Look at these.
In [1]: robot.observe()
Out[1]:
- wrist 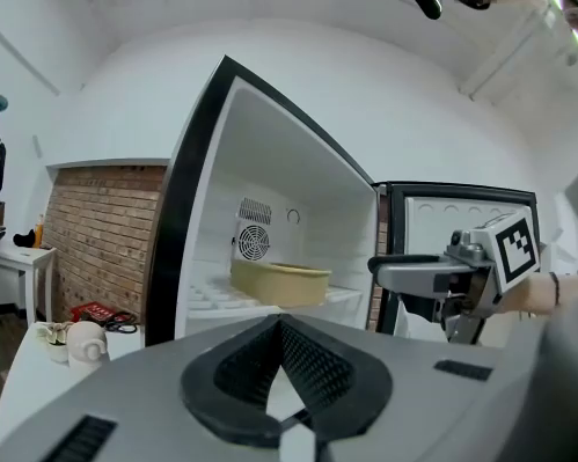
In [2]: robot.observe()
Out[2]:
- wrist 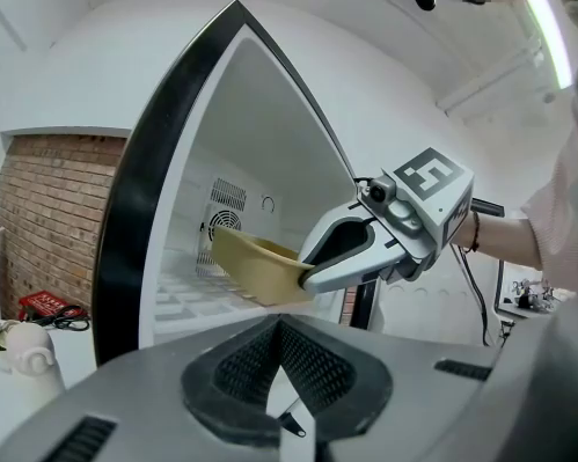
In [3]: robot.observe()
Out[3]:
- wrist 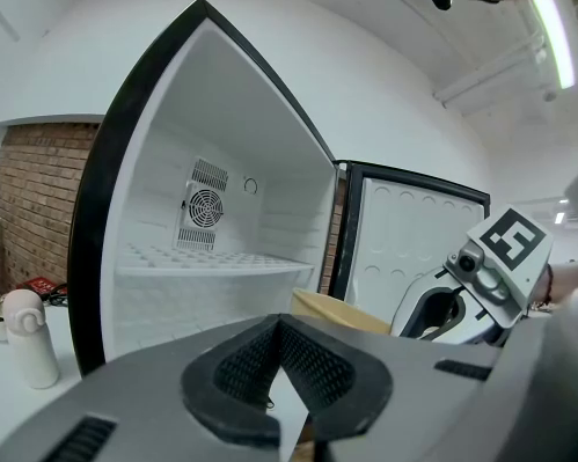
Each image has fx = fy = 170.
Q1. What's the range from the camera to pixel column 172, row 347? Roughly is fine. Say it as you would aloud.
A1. Sixty millimetres.

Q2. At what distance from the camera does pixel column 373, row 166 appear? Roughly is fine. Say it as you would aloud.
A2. Three hundred seventy-three millimetres.

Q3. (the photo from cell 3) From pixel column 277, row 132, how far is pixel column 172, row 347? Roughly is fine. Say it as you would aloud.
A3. Three hundred twelve millimetres.

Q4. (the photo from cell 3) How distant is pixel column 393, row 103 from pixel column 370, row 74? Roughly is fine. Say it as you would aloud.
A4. Two hundred seventy-two millimetres.

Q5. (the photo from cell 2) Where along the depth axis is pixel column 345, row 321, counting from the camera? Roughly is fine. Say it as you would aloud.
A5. Three hundred fifty-five millimetres.

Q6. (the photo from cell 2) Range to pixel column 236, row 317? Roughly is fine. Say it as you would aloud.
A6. One hundred thirty-seven millimetres.

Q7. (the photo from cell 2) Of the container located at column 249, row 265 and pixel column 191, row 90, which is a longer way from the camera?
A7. The container located at column 249, row 265.

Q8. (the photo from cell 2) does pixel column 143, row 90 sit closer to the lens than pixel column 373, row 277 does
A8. No.

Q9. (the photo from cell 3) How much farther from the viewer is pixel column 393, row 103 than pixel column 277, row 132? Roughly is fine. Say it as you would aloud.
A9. Six hundred nineteen millimetres.

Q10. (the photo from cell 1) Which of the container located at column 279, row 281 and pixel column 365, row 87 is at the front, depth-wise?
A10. The container located at column 279, row 281.

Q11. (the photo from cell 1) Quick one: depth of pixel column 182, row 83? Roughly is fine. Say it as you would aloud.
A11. Seven hundred eighty-three millimetres.

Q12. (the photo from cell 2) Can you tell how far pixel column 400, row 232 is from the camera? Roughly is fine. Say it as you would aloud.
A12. One hundred fifty-nine millimetres.

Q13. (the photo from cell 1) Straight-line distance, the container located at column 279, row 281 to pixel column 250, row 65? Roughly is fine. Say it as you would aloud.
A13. One thousand two hundred ninety-two millimetres.

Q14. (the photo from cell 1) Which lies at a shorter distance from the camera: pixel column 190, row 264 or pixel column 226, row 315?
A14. Pixel column 190, row 264.

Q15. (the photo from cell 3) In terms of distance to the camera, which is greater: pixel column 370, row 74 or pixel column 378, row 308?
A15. Pixel column 370, row 74.

